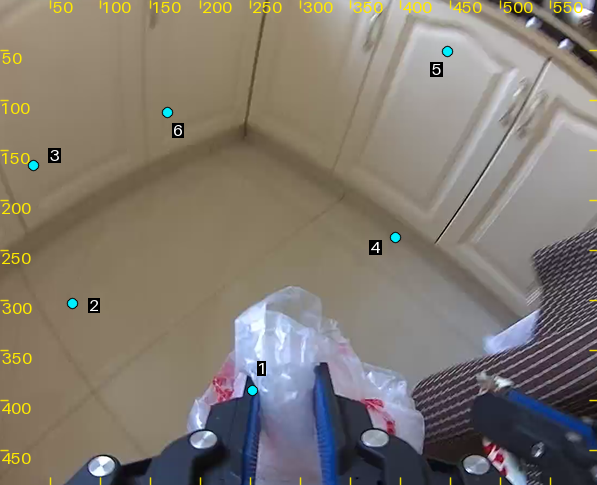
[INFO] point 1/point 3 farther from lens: Point 3
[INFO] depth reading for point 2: 680 mm
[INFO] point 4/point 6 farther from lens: Point 4
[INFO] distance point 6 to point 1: 984 mm
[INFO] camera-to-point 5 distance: 675 mm
